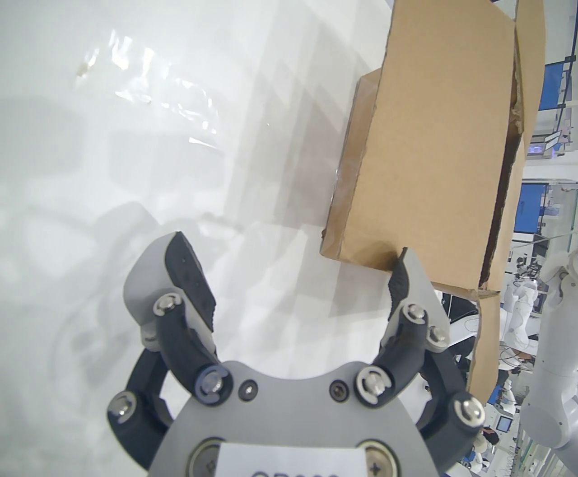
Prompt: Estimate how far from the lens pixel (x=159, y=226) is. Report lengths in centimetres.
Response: roughly 15.6 centimetres

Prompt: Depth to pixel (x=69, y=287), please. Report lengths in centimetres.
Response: roughly 12.5 centimetres

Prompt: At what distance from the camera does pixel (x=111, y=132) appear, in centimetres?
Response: roughly 13.0 centimetres

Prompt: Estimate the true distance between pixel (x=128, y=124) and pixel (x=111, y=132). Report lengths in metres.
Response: roughly 0.012 metres

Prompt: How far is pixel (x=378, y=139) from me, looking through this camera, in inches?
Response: roughly 5.1 inches

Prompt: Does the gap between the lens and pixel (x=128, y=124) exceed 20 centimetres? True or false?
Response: false

